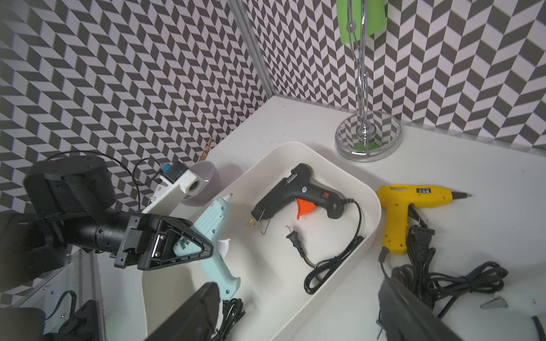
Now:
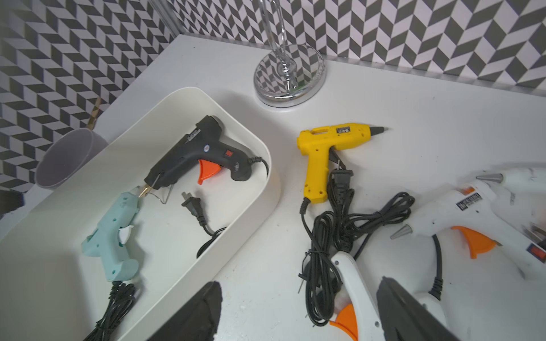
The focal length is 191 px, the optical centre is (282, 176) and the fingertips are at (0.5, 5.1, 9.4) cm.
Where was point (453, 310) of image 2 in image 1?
out of view
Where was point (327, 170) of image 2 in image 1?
[406, 225]
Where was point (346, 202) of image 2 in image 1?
[427, 259]
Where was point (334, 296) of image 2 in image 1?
out of view
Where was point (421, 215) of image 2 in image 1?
[518, 291]
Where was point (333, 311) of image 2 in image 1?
out of view
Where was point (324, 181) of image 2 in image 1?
[404, 235]
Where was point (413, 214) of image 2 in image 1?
[508, 288]
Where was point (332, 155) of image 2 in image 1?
[411, 212]
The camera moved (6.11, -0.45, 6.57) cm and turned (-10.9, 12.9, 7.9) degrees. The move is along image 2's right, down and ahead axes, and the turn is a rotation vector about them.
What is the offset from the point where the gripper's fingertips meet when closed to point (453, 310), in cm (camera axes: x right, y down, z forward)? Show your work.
Same point in image 1: out of view, so can't triangulate
Estimated depth ≈ 19.9 cm
Right of the camera ≈ 17.9 cm
Down from the camera ≈ 13.1 cm
Offset = (right, down, depth) - fingertips = (17.9, 13.1, 19.9) - (0.5, 5.1, 9.4) = (17.4, 8.0, 10.5) cm
Would closing now pinch that exact spot? no
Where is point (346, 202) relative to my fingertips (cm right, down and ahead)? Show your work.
Same point in image 1: (427, 259)
Lens distortion: small
Corrected for the turn = (427, 259) rotated by (10.9, -12.9, -7.9) degrees = (369, 197)
Disparity in x = 369 - 346 = 23 px
Pixels from centre = 369 - 282 = 87 px
Depth = (focal length × move right - pixels from centre × move ahead) / disparity = (191 × 6.11 - 87 × 6.57) / 23 = (1167.01 - 571.59) / 23 = 595.42 / 23 = 25.9 cm
Right of the camera ≈ 8.6 cm
Down from the camera ≈ 3.2 cm
Offset = (right, down, depth) - fingertips = (8.6, 3.2, 25.9) - (0.5, 5.1, 9.4) = (8.1, -1.9, 16.5) cm
Would closing now pinch that exact spot? no
